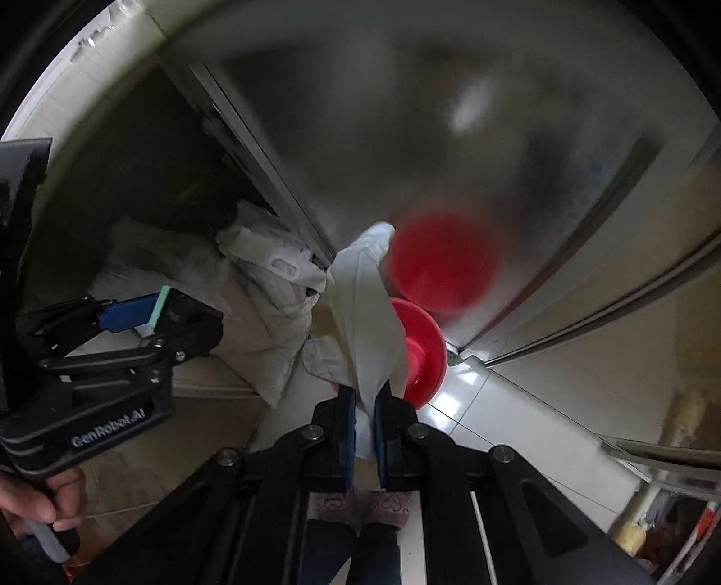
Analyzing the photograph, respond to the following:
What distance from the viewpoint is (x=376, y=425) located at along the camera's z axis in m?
0.089

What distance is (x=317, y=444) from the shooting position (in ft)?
0.245

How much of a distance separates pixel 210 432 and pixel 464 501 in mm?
549

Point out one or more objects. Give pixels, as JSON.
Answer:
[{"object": "bin", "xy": [421, 355]}]

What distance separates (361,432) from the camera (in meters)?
0.098

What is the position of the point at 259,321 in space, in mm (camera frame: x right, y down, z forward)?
(-208, 32, 529)

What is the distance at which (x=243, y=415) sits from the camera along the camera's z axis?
0.549 metres

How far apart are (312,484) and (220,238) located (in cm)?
44.0

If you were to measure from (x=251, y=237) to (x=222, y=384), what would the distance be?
29.8 cm

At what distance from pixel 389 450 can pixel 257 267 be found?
0.434 meters

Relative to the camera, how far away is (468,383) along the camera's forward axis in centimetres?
60.8

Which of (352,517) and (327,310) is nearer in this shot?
(327,310)

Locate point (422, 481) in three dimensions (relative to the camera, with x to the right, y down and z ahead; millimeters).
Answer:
(16, 48, 64)

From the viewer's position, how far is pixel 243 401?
1.793ft

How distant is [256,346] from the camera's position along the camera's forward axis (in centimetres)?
54.0

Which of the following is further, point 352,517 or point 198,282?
point 352,517

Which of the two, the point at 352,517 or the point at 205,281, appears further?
the point at 352,517

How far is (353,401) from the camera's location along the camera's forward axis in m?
0.098
